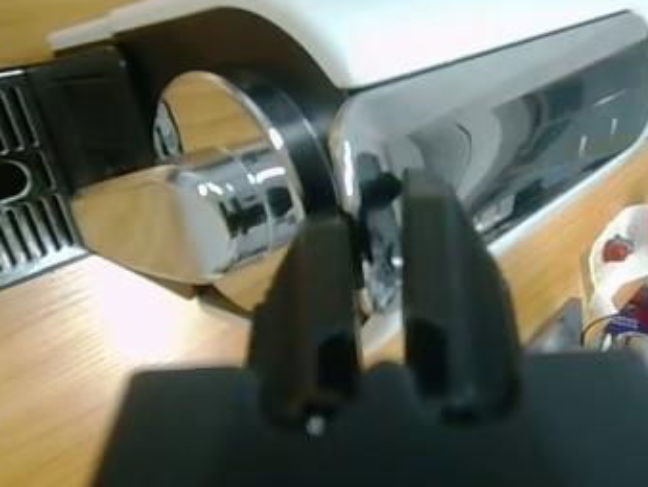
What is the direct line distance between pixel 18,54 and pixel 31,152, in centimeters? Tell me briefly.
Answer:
Looks like 4.9 cm.
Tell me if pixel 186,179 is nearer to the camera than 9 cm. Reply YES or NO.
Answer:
NO
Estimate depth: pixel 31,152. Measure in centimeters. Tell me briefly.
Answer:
24.5 cm.
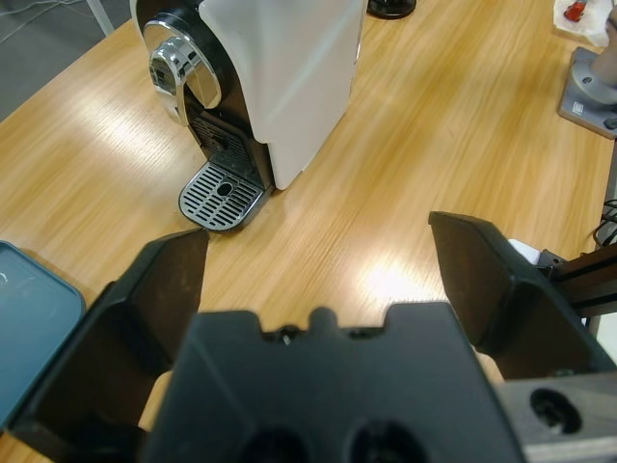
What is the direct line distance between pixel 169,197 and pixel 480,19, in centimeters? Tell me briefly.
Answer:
Looks like 62.8 cm.
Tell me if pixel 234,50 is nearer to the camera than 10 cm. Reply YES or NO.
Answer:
NO
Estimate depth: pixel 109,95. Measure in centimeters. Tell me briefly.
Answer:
41.7 cm.
